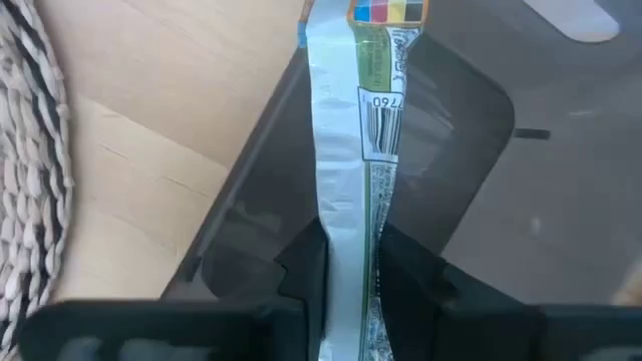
the dark bin seen at column 471, row 181 ↔ the surface at column 280, row 119 distance:
110 mm
the dark bin seen at column 471, row 181 z distance from camera:
180 mm
the surface at column 65, row 35 depth value:
145 mm
farther one between the surface at column 229, row 18 and the surface at column 169, row 302:
the surface at column 229, row 18
